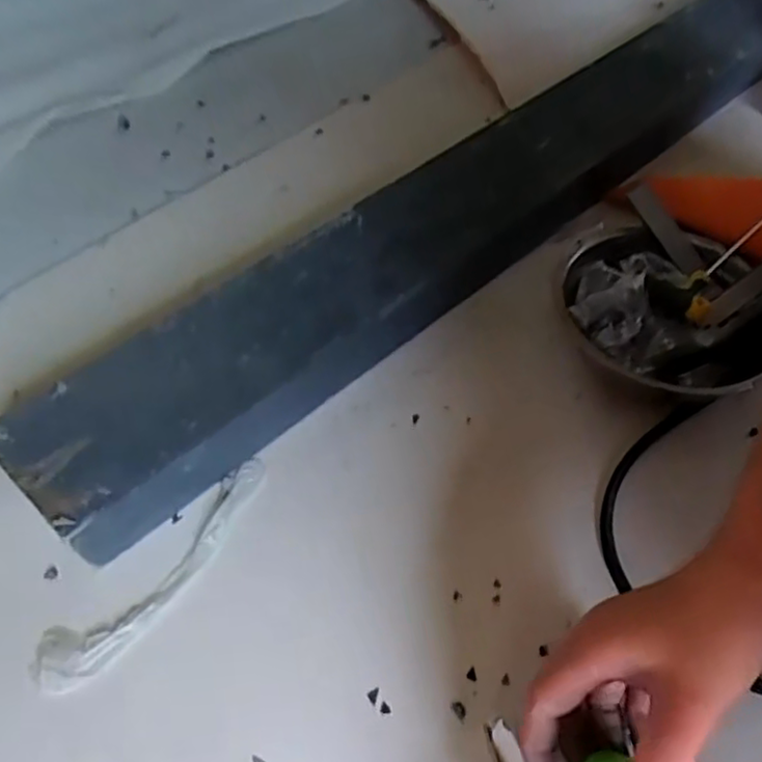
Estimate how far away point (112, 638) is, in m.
0.452
